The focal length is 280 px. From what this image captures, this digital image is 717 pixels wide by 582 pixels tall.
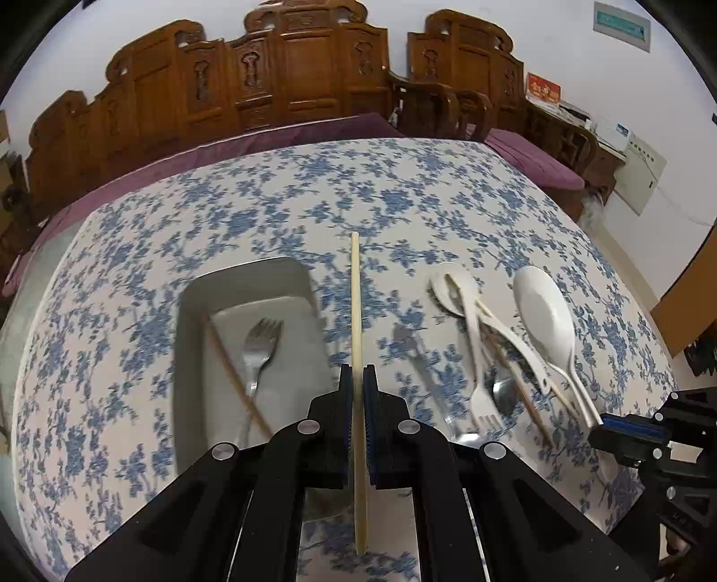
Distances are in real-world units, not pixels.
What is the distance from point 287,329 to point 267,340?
2.7cm

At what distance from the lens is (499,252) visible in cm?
33.2

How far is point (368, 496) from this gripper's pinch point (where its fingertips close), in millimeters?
116

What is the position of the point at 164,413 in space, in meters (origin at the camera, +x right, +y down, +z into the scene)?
(-0.181, 0.102, 0.196)

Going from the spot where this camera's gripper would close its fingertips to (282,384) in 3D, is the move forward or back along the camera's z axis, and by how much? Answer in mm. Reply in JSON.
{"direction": "forward", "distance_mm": 91}

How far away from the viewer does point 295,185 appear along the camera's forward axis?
418mm

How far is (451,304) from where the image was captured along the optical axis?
265 millimetres

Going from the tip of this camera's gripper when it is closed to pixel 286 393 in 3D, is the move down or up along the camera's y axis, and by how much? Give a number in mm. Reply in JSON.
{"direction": "down", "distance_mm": 39}

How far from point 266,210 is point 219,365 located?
24.5 cm

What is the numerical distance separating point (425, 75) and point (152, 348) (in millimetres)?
1422

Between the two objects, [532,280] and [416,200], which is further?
[416,200]

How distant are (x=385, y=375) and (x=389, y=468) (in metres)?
0.167

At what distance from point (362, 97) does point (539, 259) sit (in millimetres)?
1073

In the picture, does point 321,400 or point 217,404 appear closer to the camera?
point 321,400

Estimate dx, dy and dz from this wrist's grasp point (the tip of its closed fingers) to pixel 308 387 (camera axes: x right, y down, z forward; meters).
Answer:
(-0.041, 0.035, 0.091)

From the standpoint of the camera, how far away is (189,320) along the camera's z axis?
0.716 ft

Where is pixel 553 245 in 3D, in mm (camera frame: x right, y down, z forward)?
(311, -95, 353)

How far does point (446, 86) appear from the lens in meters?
0.565

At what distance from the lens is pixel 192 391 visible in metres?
0.189

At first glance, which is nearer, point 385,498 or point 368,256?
point 385,498

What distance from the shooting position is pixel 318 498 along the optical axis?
167mm

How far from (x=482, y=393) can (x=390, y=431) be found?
17.5 centimetres

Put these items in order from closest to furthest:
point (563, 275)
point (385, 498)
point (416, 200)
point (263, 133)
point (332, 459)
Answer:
point (332, 459)
point (385, 498)
point (563, 275)
point (416, 200)
point (263, 133)

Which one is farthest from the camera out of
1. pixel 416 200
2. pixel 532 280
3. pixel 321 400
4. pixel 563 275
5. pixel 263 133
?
pixel 263 133

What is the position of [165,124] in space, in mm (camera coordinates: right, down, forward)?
(-843, -789, 786)

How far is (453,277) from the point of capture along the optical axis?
275mm

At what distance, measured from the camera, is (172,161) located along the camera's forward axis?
0.809 metres
